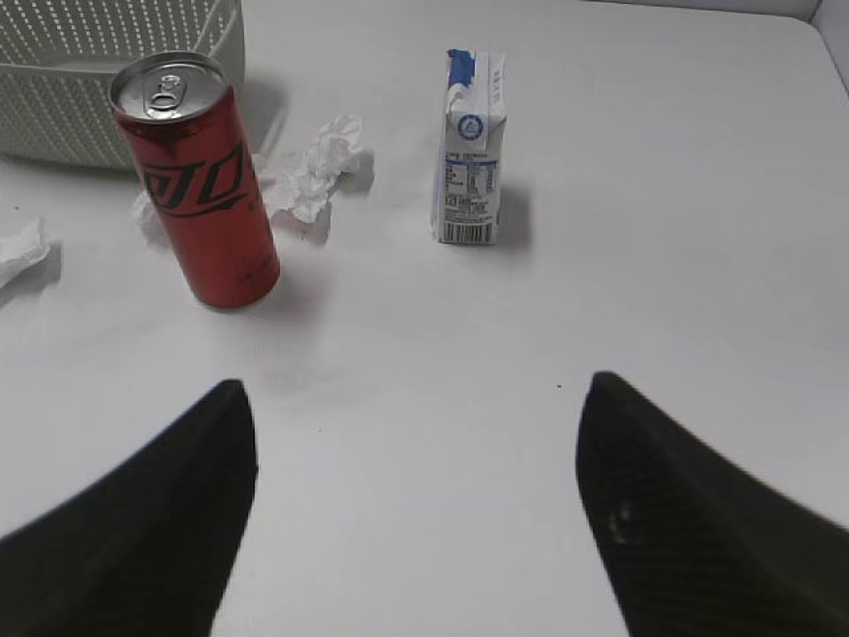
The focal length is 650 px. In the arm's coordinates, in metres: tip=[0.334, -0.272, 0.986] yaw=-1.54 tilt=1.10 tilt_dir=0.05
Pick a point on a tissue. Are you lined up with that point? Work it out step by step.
Tissue: at (21, 251)
Where the gripper would land if lowered straight down: below the picture
Error right in the picture ≈ -0.246 m
Error up in the picture ≈ 0.221 m
Picture right, in the arm's axes = (cos(yaw), sin(yaw)) = (cos(-1.54), sin(-1.54)) = (0.031, -1.000)
Picture up, in the arm's axes = (-sin(yaw), cos(yaw)) = (1.000, 0.031)
Move = error right × picture right + error up × picture up = -0.246 × (0.031, -1.000) + 0.221 × (1.000, 0.031) = (0.213, 0.253) m
Target = tip + move = (0.334, -0.272) + (0.213, 0.253) = (0.547, -0.019) m
Distance to move = √(0.213² + 0.253²) = 0.331 m
Lined up (within 0.02 m)? 0.331 ≥ 0.02, so no
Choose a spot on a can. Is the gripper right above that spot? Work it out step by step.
Can: at (175, 109)
Where the gripper would land if lowered straight down: below the picture
Error right in the picture ≈ -0.108 m
Error up in the picture ≈ 0.194 m
Picture right, in the arm's axes = (cos(yaw), sin(yaw)) = (cos(-1.54), sin(-1.54)) = (0.031, -1.000)
Picture up, in the arm's axes = (-sin(yaw), cos(yaw)) = (1.000, 0.031)
Move = error right × picture right + error up × picture up = -0.108 × (0.031, -1.000) + 0.194 × (1.000, 0.031) = (0.191, 0.114) m
Target = tip + move = (0.334, -0.272) + (0.191, 0.114) = (0.525, -0.158) m
Distance to move = √(0.191² + 0.114²) = 0.222 m
Lined up (within 0.02 m)? 0.222 ≥ 0.02, so no
